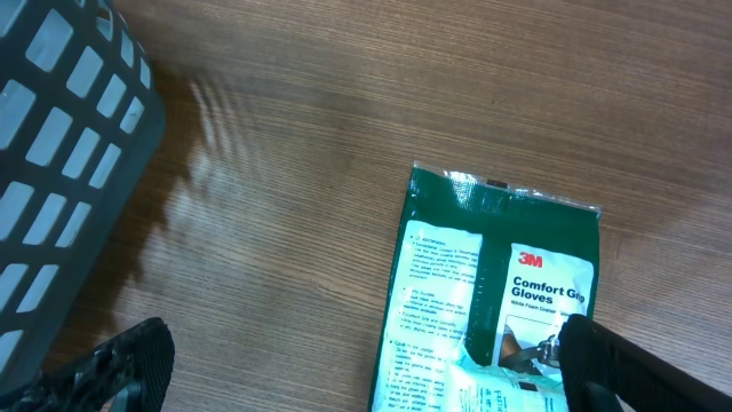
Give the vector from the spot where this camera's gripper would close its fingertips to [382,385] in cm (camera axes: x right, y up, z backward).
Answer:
(1.0, -7.4, -12.9)

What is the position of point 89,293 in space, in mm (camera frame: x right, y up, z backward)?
(-188, -58, -248)

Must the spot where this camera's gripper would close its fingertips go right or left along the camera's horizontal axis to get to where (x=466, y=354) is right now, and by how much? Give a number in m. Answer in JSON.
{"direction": "right", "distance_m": 0.062}

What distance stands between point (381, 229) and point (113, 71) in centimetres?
18.7

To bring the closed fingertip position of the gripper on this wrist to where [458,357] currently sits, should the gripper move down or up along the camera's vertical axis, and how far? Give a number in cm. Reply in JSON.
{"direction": "down", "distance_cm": 5.9}

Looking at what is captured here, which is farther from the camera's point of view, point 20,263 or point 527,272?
point 527,272

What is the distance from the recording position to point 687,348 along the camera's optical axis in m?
0.250

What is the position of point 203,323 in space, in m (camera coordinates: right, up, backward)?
(-0.110, -0.077, -0.246)

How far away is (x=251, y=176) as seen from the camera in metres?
0.269

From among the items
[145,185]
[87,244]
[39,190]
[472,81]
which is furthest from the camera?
[472,81]

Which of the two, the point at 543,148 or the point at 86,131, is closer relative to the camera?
the point at 86,131

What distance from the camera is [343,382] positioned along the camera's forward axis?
24.0cm

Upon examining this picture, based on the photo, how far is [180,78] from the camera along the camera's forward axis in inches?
11.24

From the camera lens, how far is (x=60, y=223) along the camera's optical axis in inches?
8.03

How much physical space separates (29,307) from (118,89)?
13.0 cm

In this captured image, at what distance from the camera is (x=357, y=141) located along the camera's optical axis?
0.912 feet

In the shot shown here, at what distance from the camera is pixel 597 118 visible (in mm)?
287

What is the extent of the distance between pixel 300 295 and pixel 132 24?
0.838ft

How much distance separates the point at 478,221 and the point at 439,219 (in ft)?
0.088

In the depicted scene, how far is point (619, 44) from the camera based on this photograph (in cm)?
30.2

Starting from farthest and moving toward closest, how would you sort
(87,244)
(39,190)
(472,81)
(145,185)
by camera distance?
(472,81), (145,185), (87,244), (39,190)

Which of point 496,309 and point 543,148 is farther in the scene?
point 543,148

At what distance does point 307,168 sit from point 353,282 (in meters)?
0.088

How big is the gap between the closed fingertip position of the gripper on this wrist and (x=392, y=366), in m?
0.147

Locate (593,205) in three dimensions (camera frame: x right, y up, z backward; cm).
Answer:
(16.6, 0.1, -27.1)

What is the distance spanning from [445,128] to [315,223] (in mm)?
121

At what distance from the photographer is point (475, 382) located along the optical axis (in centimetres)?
19.9
